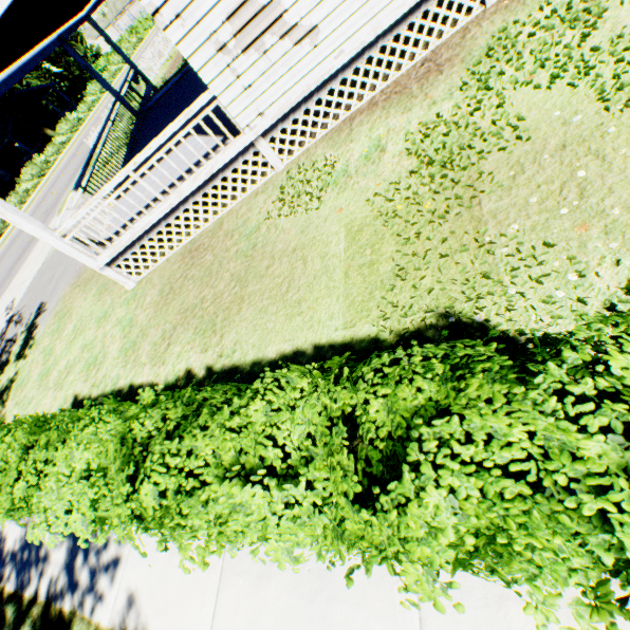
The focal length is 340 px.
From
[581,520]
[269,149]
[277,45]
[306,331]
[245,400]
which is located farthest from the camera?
[269,149]

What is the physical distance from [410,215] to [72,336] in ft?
32.4

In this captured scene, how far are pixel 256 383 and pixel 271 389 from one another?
0.17m

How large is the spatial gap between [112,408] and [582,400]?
14.1 feet

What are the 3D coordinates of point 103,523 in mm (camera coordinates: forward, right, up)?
(2777, -1706, -1681)

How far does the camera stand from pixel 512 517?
1384 millimetres

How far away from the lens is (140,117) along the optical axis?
14774mm

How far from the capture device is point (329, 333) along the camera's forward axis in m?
4.68

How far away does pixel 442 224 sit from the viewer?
14.7 feet

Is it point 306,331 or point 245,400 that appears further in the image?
point 306,331

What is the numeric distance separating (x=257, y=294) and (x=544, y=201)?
436 cm

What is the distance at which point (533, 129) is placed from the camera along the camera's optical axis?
14.4ft

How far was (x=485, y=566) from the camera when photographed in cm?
124

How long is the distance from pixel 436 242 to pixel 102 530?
4.54m

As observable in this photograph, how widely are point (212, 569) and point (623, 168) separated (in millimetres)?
6291

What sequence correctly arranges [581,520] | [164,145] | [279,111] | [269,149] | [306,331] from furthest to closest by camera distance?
[164,145], [269,149], [279,111], [306,331], [581,520]

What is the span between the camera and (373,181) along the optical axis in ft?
18.7

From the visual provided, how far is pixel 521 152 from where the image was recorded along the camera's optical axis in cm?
432

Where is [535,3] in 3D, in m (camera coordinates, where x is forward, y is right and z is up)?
(5.56, 3.70, 5.23)

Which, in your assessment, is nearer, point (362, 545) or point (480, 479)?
point (480, 479)

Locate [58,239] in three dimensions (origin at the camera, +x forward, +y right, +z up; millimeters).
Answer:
(7735, -5762, 1706)

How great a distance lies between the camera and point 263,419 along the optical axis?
2359mm

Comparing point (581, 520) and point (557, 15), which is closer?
point (581, 520)
